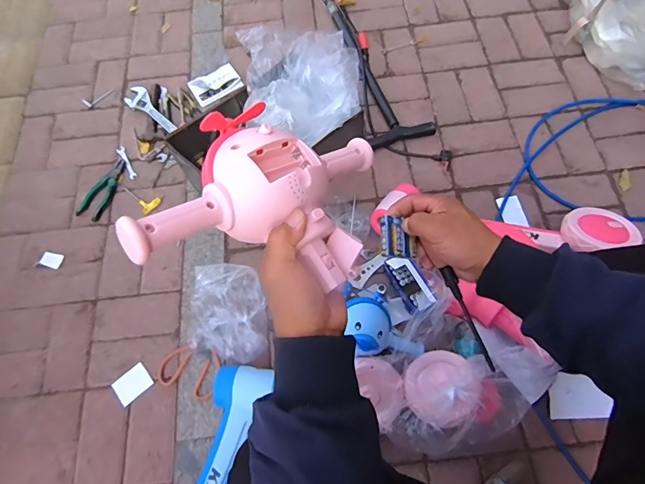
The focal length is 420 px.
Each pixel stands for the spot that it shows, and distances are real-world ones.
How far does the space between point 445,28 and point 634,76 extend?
1.758 feet

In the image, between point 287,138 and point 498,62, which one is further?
point 498,62

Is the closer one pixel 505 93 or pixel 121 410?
pixel 121 410

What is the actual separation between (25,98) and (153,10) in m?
0.486

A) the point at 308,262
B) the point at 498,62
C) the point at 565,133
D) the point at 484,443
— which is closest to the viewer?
the point at 308,262

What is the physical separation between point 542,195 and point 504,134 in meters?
0.195

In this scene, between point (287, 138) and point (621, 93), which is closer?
point (287, 138)

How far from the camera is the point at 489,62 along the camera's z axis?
1.218m

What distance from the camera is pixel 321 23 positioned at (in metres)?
1.282

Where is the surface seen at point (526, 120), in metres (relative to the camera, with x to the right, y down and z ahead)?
(0.558, -0.332, 1.121)

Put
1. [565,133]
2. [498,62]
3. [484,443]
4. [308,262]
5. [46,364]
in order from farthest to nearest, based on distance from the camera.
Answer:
1. [498,62]
2. [565,133]
3. [46,364]
4. [484,443]
5. [308,262]

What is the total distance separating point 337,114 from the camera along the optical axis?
947 millimetres

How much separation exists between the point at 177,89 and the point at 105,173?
1.063ft

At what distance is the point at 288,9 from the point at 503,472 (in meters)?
1.379

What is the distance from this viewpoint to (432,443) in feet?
2.420

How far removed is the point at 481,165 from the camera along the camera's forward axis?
1.076m

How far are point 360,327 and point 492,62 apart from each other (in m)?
0.916

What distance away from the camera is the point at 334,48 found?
0.990 meters

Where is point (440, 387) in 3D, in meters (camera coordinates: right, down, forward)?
(0.217, 0.267, 0.765)

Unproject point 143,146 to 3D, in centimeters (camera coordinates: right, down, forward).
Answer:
(-49.4, -26.3, 114.9)

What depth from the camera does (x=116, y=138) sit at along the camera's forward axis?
1164 mm

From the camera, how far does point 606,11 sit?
110.8 cm

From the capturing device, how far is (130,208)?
3.517ft
